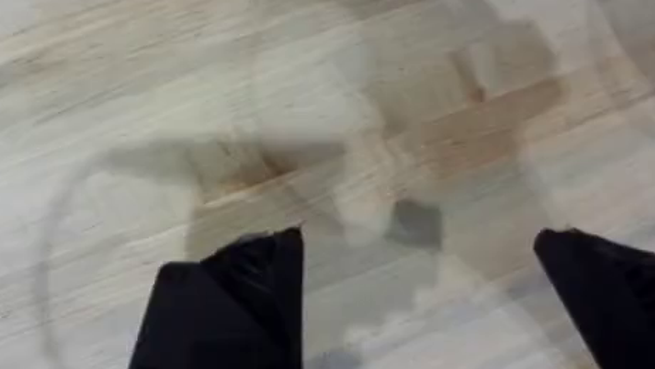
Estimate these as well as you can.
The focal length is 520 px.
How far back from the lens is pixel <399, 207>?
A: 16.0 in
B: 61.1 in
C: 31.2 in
A
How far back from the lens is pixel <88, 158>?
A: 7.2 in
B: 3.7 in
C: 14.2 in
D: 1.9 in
C
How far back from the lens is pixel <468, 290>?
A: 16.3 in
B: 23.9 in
A
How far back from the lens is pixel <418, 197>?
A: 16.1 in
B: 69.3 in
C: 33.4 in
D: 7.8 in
A
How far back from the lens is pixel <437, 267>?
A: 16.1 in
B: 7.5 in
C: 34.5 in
A
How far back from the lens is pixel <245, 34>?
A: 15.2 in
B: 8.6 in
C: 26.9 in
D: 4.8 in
A
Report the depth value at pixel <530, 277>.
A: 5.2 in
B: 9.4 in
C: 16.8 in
C
